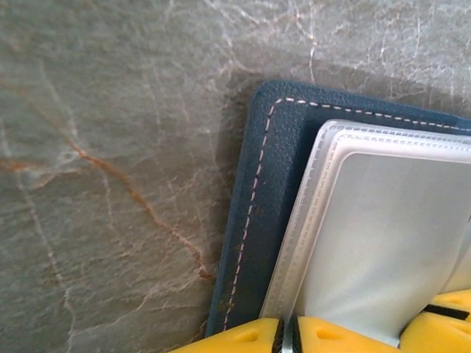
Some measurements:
range to the navy wallet from gripper tips:
5.8 cm.
